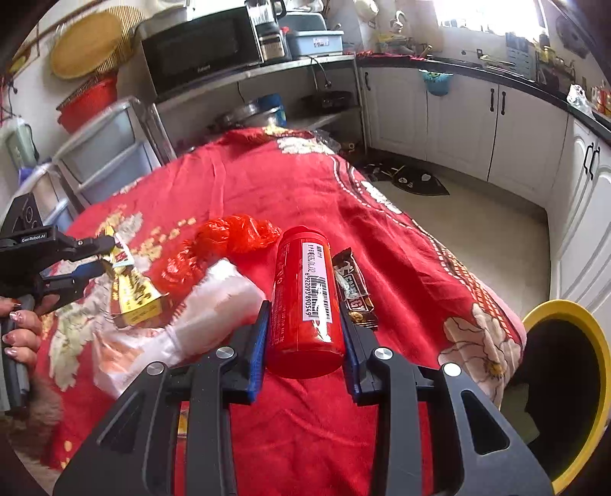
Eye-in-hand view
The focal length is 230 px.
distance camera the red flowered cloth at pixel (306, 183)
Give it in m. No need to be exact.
About 0.32 m.
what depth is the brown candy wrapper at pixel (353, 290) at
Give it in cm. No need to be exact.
About 19 cm.
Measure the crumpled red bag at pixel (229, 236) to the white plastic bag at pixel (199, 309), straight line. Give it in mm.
About 80 mm.
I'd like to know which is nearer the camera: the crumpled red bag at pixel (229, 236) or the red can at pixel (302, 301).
The red can.
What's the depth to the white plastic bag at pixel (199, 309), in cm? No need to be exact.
About 17 cm.
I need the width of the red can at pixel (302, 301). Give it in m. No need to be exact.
About 0.03 m.
